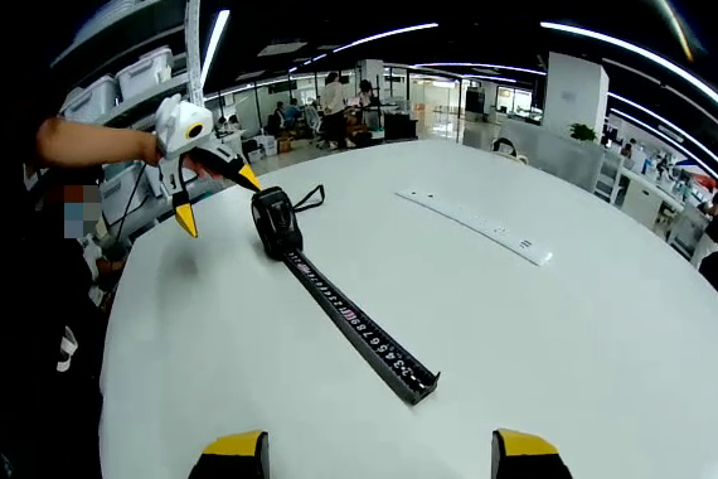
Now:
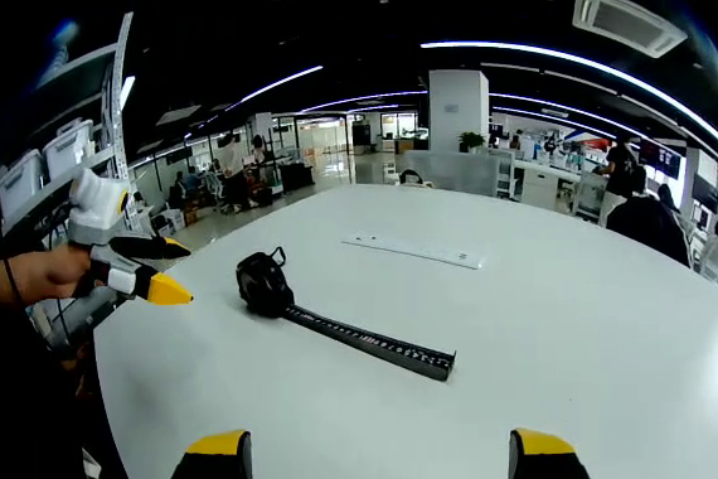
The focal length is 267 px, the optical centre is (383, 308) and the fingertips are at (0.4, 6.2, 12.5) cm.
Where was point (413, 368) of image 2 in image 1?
[381, 374]
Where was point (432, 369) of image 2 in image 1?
[400, 387]
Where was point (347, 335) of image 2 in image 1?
[329, 302]
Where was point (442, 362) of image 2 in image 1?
[418, 381]
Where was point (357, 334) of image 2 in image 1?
[340, 304]
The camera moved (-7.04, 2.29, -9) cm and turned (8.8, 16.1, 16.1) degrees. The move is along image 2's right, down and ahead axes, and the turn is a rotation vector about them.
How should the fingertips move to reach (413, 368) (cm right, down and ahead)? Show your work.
Match in image 1: (381, 374)
Lens distortion: small
With the camera's turn undone = (381, 374) rotated by (-8.8, -16.1, -16.1) degrees = (329, 431)
Shift in x = 329 − 413 = -84 px
Pixels from centre = 329 − 383 = -54 px
Depth = (focal length × move right − pixels from centre × move ahead) ÷ shift = (267 × (-7.04) − (-54) × (-9)) ÷ (-84) = (-1879.68 − 486) ÷ (-84) = -2365.68 ÷ (-84) = 28.2 cm
Right of the camera ≈ 3.3 cm
Down from the camera ≈ 6.5 cm
Offset = (right, down, depth) − fingertips = (3.3, 6.5, 28.2) − (0.4, 6.2, 12.5) = (2.9, 0.3, 15.7) cm
Is that point where the fingertips would close? no
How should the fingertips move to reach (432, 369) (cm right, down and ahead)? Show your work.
Match in image 1: (400, 387)
Lens distortion: small
With the camera's turn undone = (400, 387) rotated by (-8.8, -16.1, -16.1) degrees = (353, 437)
Shift in x = 353 − 432 = -79 px
Pixels from centre = 353 − 383 = -30 px
Depth = (focal length × move right − pixels from centre × move ahead) ÷ shift = (267 × (-7.04) − (-30) × (-9)) ÷ (-79) = (-1879.68 − 270) ÷ (-79) = -2149.68 ÷ (-79) = 27.2 cm
Right of the camera ≈ 5.2 cm
Down from the camera ≈ 6.4 cm
Offset = (right, down, depth) − fingertips = (5.2, 6.4, 27.2) − (0.4, 6.2, 12.5) = (4.8, 0.2, 14.7) cm
Is that point where the fingertips would close? no
